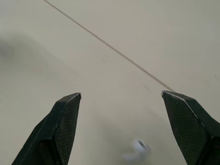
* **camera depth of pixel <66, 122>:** 7.0 cm
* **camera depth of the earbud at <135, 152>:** 12.2 cm
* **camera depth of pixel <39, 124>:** 6.3 cm
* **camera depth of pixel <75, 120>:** 8.7 cm
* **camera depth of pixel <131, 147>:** 12.3 cm
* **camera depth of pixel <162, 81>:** 20.2 cm
